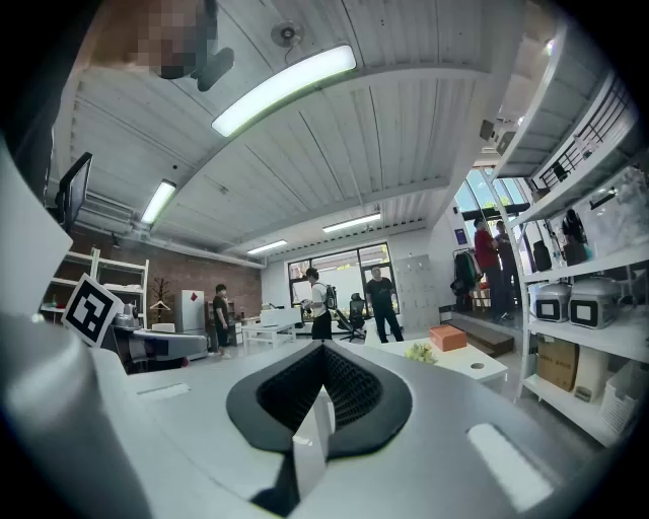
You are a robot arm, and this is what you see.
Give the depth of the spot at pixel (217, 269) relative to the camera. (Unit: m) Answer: 3.939 meters
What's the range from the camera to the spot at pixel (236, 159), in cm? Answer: 155.3 centimeters
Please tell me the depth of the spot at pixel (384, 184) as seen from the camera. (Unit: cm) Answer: 238.6 centimeters
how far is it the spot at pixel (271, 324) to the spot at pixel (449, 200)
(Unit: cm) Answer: 403.6 centimeters
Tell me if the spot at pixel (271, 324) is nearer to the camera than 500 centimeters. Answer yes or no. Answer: yes
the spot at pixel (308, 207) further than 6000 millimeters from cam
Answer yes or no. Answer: no
